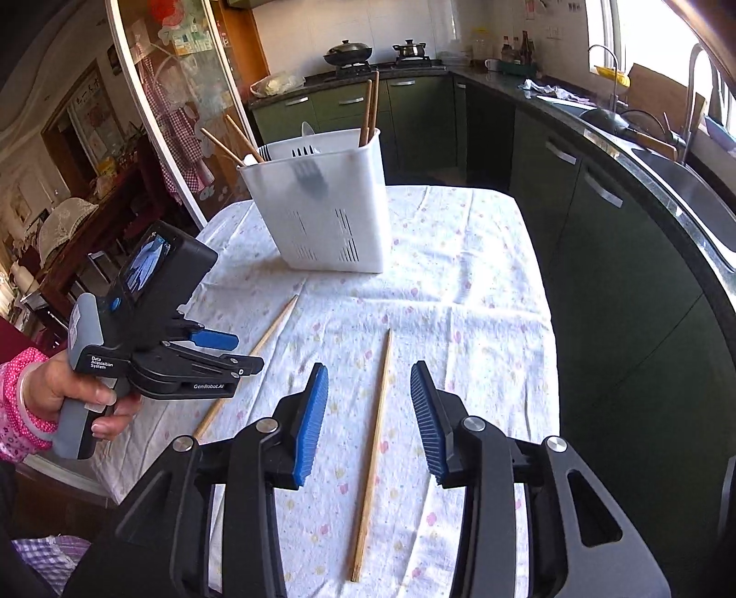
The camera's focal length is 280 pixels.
Measured from the camera, the spot at pixel column 573, row 180 is 0.482 m away.
From the camera's viewpoint, the closer of the spot at pixel column 254, row 383 and the spot at pixel column 463, row 92 is the spot at pixel column 254, row 383.
Between the spot at pixel column 249, row 72 and the spot at pixel column 583, row 217, the one that lies farther from the camera is the spot at pixel column 249, row 72.
The distance between the lens and the spot at pixel column 216, row 465 is 0.060 m.
The vector from the spot at pixel column 545, row 389 to the spot at pixel column 573, row 180 has a length of 0.559 m.
The spot at pixel column 545, row 389 is at a depth of 0.209 m.
